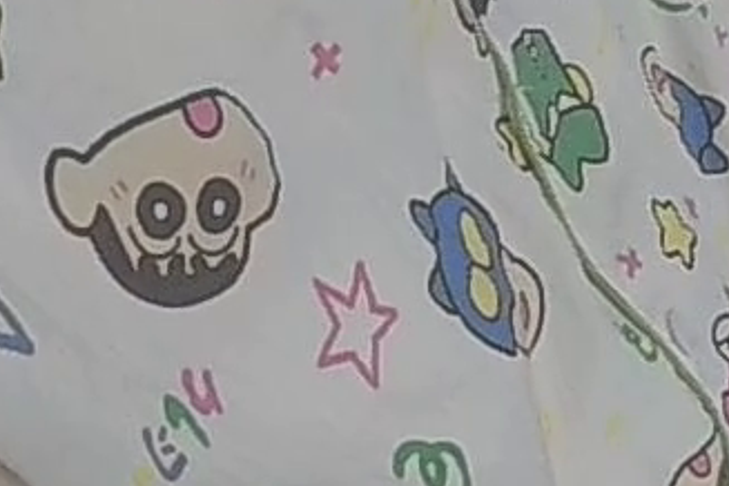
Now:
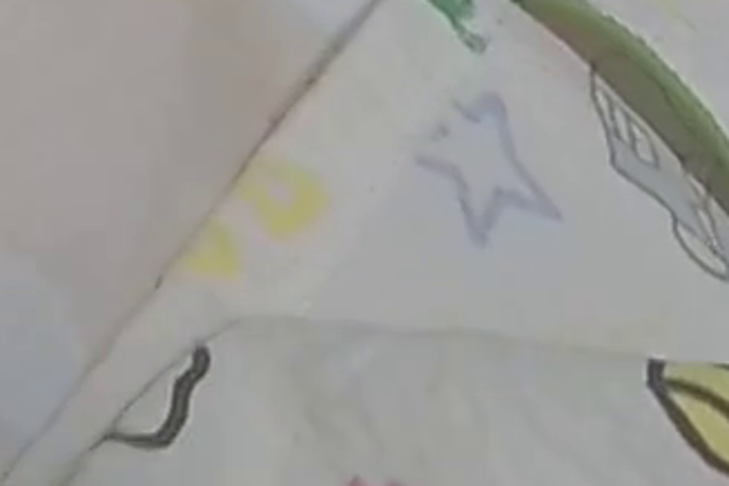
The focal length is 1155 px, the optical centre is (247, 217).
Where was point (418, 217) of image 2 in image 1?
out of view
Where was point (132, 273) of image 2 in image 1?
out of view
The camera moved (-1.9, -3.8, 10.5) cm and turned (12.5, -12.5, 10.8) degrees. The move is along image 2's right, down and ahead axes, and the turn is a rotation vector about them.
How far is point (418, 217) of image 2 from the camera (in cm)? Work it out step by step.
Same point in image 1: out of view, so can't triangulate
Depth by eye ~ 13.9 cm
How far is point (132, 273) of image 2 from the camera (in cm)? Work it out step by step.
Same point in image 1: out of view, so can't triangulate
Depth by eye ~ 11.5 cm
